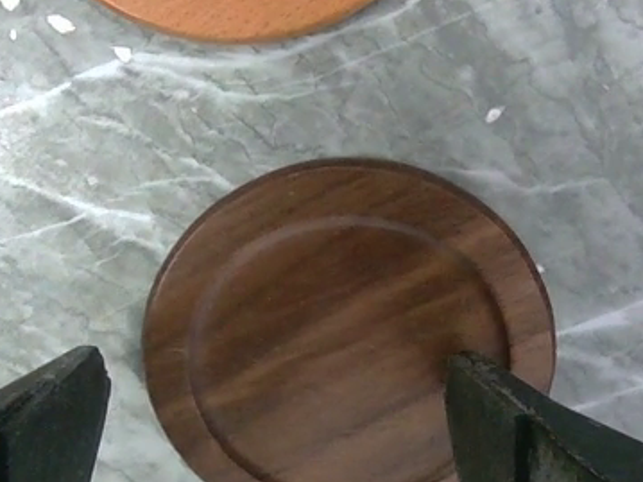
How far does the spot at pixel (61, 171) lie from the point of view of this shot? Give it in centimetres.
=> 14.7 cm.
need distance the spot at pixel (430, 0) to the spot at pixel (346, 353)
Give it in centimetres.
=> 7.3 cm.
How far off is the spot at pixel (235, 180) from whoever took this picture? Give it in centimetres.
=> 14.7 cm.
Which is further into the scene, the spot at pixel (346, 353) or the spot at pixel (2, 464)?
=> The spot at pixel (346, 353).
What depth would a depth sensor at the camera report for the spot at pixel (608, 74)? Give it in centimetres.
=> 13.9 cm.
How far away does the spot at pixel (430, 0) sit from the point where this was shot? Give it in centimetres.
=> 13.5 cm.
